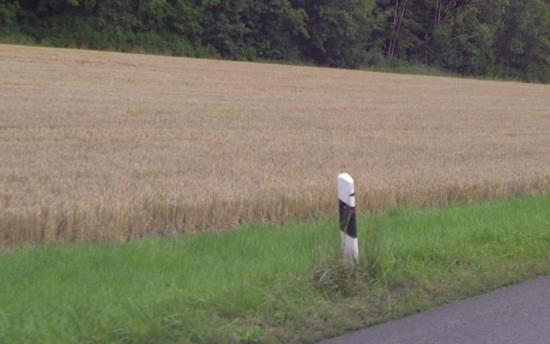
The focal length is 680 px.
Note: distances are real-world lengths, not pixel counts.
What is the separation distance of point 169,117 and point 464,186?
33.2 ft

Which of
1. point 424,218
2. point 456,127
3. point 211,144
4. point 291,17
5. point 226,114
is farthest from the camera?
point 291,17

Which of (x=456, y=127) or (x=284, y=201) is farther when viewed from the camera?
(x=456, y=127)

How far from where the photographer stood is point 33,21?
61.2 meters

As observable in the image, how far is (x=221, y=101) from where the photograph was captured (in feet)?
93.4

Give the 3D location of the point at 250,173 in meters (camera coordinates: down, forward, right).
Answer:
(0.01, 14.10, -0.49)

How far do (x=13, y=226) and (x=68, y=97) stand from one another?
49.5 ft

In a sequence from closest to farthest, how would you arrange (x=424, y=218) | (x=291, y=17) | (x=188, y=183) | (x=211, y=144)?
(x=424, y=218) < (x=188, y=183) < (x=211, y=144) < (x=291, y=17)

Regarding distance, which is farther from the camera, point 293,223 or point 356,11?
point 356,11

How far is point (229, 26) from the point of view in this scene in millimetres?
70325

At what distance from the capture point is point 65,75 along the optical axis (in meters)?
33.2

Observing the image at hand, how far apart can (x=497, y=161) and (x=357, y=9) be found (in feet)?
201

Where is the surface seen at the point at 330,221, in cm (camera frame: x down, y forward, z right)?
(74, 1063, 87)

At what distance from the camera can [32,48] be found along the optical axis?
5122 cm

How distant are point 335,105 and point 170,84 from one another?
8.77 m

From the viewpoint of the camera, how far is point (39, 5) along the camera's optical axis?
60.1m

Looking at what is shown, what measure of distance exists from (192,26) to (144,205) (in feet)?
198

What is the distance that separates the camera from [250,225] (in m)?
11.2

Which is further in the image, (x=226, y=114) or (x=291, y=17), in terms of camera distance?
(x=291, y=17)

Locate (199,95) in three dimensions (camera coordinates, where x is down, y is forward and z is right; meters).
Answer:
(-3.37, 30.60, -3.42)

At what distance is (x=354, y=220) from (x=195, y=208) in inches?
102

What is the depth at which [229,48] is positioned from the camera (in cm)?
7169

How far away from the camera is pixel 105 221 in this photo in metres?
10.4
